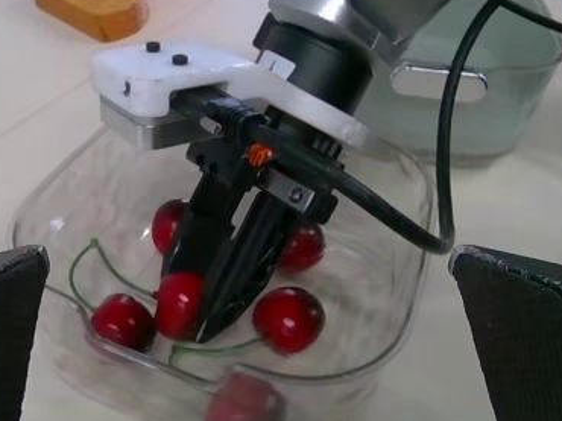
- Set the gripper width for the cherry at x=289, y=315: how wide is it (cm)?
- 3.0 cm
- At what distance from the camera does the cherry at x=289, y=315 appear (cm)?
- 26.4 cm
